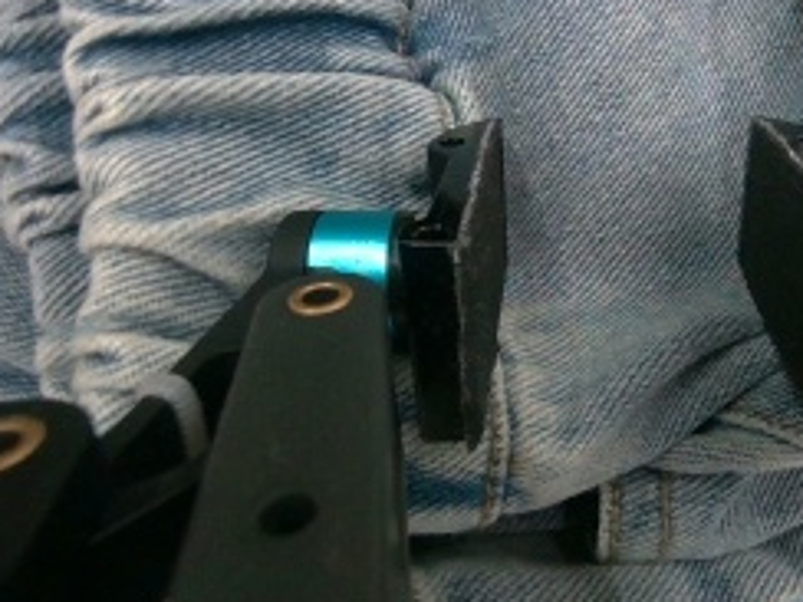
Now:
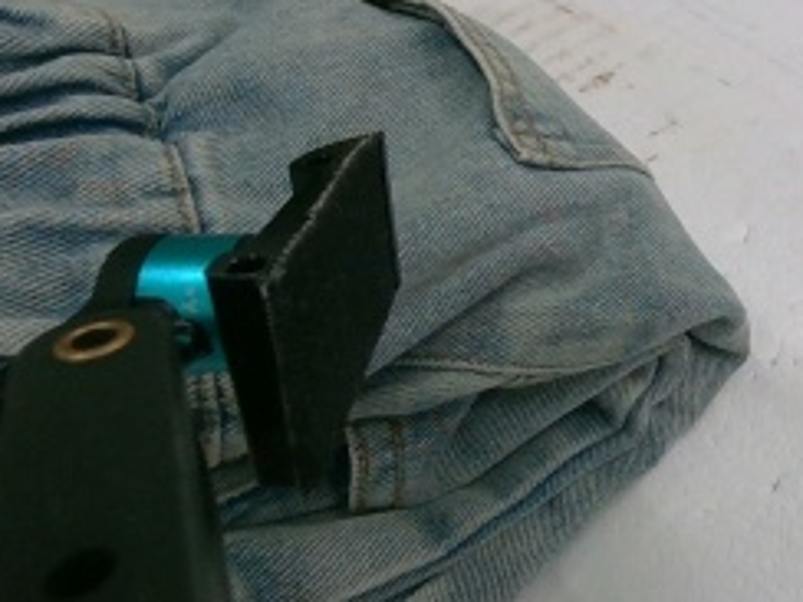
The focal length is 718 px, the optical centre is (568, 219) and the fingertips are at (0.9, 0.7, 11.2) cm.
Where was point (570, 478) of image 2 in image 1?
out of view
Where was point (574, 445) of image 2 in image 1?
out of view
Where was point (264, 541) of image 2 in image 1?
[502, 585]
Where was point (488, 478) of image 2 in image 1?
[789, 542]
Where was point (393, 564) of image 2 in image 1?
out of view
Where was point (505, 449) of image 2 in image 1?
out of view
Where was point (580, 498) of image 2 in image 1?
out of view
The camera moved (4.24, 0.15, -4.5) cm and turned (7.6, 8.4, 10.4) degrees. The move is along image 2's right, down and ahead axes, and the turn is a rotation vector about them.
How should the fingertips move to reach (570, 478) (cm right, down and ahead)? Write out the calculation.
In image 1: out of view, so can't triangulate
Depth by eye ~ 15.5 cm
Right of the camera = (x - centre x) * depth / focal length = (570 - 568) * 15.5 / 718 = 0.0 cm
Down from the camera = (y - centre y) * depth / focal length = (478 - 219) * 15.5 / 718 = 5.6 cm
Offset = (right, down, depth) - fingertips = (0.0, 5.6, 15.5) - (0.9, 0.7, 11.2) = (-0.9, 4.9, 4.3) cm
Between the fingers? no
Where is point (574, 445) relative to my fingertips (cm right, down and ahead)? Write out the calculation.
In image 1: out of view, so can't triangulate
Depth by eye ~ 15.8 cm
Right of the camera = (x - centre x) * depth / focal length = (574 - 568) * 15.8 / 718 = 0.1 cm
Down from the camera = (y - centre y) * depth / focal length = (445 - 219) * 15.8 / 718 = 5.0 cm
Offset = (right, down, depth) - fingertips = (0.1, 5.0, 15.8) - (0.9, 0.7, 11.2) = (-0.8, 4.3, 4.6) cm
Between the fingers? no
